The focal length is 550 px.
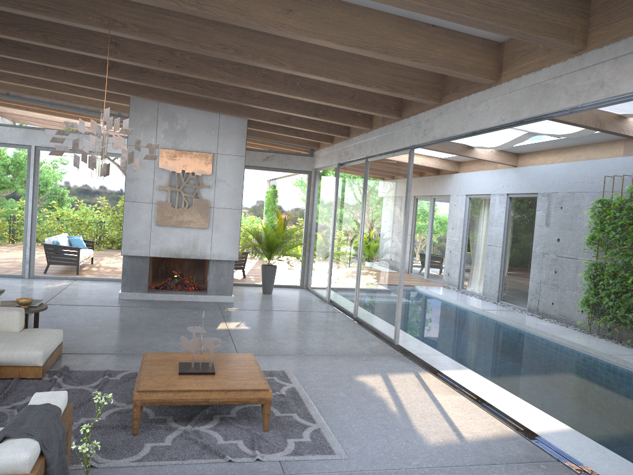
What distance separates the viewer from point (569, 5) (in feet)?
13.3

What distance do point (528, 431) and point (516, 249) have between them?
25.8 ft

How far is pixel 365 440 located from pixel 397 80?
392 cm

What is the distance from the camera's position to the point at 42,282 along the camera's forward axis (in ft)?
35.3

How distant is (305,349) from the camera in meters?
7.04

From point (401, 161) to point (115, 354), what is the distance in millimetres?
4556

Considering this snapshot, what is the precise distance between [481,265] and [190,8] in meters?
10.5

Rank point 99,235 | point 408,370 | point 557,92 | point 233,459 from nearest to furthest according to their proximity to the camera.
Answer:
point 233,459
point 557,92
point 408,370
point 99,235

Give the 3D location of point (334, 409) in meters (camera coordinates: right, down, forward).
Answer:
(0.16, 1.56, 4.97)

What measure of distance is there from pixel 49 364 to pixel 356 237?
5.46m

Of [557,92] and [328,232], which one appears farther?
[328,232]

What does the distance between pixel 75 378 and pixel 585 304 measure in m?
8.18

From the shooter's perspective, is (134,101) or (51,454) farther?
(134,101)

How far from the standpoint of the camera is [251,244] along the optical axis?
1126 centimetres

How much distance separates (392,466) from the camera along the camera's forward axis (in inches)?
154

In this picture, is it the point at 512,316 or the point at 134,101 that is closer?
the point at 134,101

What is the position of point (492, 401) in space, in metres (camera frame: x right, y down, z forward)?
(1.79, 1.65, 5.54)

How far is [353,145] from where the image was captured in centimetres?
960

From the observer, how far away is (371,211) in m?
8.92

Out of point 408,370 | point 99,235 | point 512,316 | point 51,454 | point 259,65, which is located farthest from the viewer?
point 99,235

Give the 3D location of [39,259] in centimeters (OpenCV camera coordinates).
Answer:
(-566, 45, 1122)

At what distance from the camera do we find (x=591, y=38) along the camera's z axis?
4063 mm

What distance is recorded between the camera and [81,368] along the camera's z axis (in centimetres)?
560
